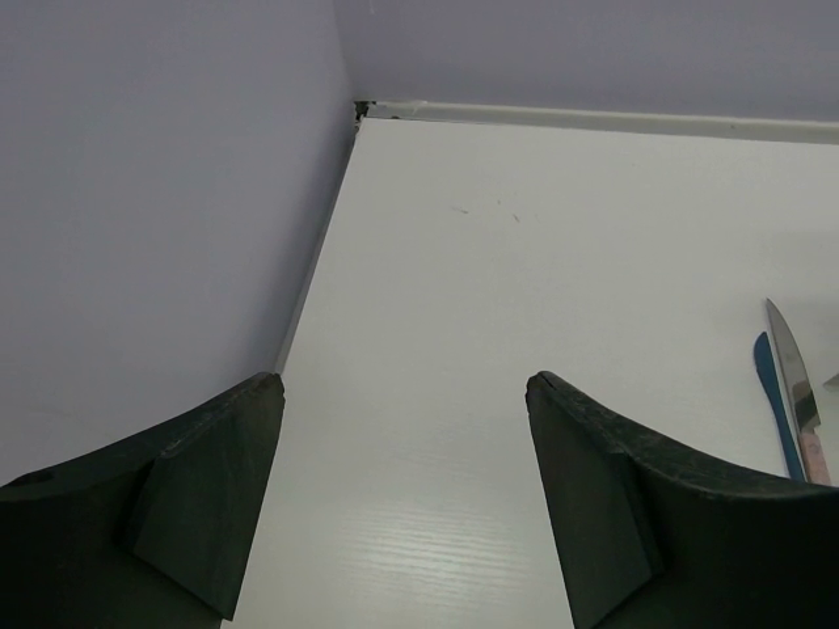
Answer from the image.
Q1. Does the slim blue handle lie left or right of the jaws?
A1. right

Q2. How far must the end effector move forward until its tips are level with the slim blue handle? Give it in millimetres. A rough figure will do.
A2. 147 mm

